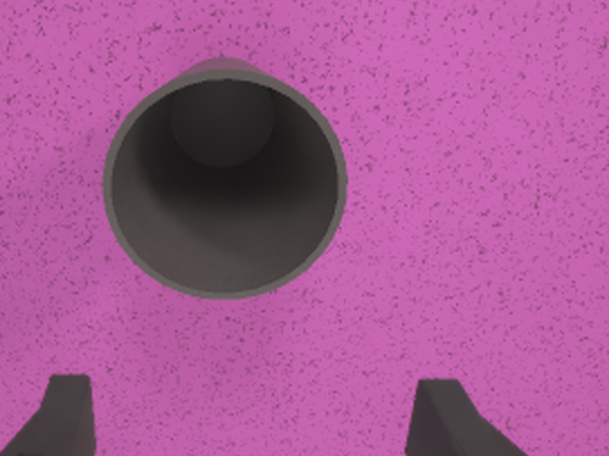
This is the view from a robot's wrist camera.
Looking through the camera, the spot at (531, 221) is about 0.350 meters away.
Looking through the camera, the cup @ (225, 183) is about 0.294 meters away.
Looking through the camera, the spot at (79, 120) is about 0.293 meters away.
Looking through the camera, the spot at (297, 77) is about 0.302 meters away.
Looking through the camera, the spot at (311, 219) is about 0.228 meters away.
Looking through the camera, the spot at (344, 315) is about 0.360 meters away.
